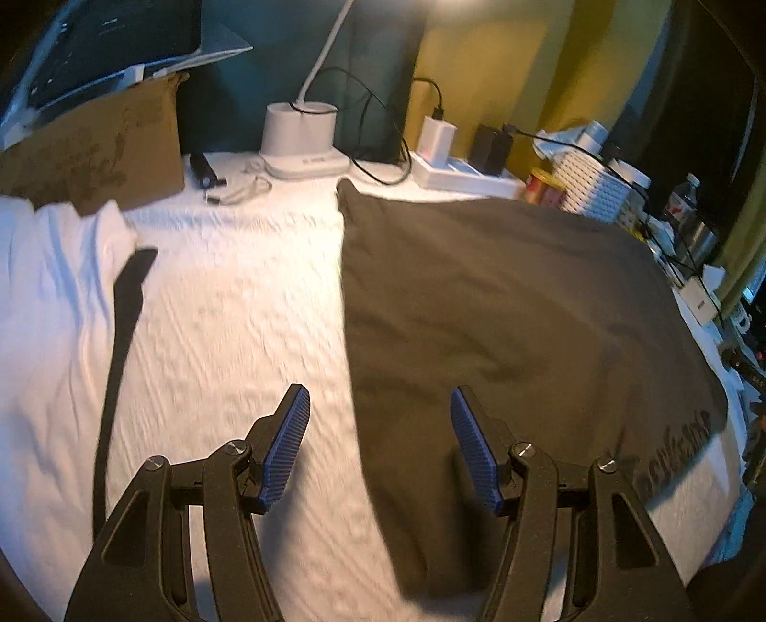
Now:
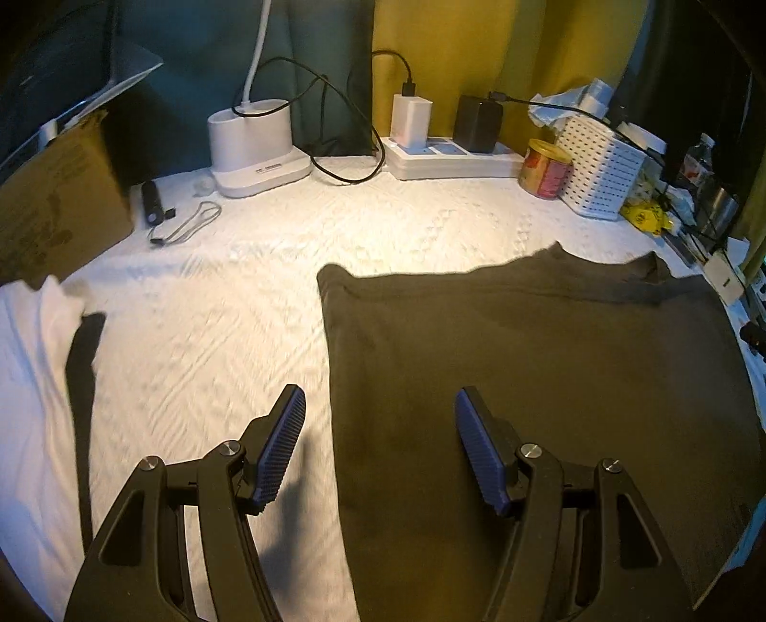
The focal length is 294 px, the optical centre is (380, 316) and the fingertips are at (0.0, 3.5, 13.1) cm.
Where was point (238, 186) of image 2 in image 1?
[286, 170]
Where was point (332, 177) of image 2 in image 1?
[368, 176]
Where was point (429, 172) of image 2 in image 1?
[447, 186]
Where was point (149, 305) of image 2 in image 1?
[201, 250]
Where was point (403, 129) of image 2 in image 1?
[430, 146]
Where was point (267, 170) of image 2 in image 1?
[312, 162]
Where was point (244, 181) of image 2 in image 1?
[292, 166]
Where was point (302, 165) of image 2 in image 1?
[342, 163]
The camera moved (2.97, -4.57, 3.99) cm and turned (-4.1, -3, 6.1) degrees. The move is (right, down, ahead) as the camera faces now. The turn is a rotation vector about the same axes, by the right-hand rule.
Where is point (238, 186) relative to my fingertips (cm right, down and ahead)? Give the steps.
In image 1: (286, 170)
Lens distortion: too large to triangulate
Depth by eye ~ 23.2 cm
Right of the camera ~ -13.3 cm
Down from the camera ~ -12.1 cm
Offset = (right, down, depth) - fingertips = (-13.3, -12.1, 23.2) - (0.0, 3.5, 13.1) = (-13.3, -15.6, 10.1) cm
Is that point where the fingertips would close? no
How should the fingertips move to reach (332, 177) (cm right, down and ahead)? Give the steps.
In image 1: (368, 176)
Lens distortion: small
Corrected for the turn = (368, 176) rotated by (4.1, 3, -6.1) degrees = (367, 151)
Shift in x = 367 - 332 = 35 px
Pixels from centre = 367 - 380 = -13 px
Depth = (focal length * move right - pixels from centre * move ahead) / shift = (294 * 2.97 - (-13) * 3.99) / 35 = (873.18 - (-51.87)) / 35 = 925.05 / 35 = 26.4 cm
Right of the camera ~ -4.7 cm
Down from the camera ~ -13.7 cm
Offset = (right, down, depth) - fingertips = (-4.7, -13.7, 26.4) - (0.0, 3.5, 13.1) = (-4.7, -17.2, 13.3) cm
Is that point where the fingertips would close? no
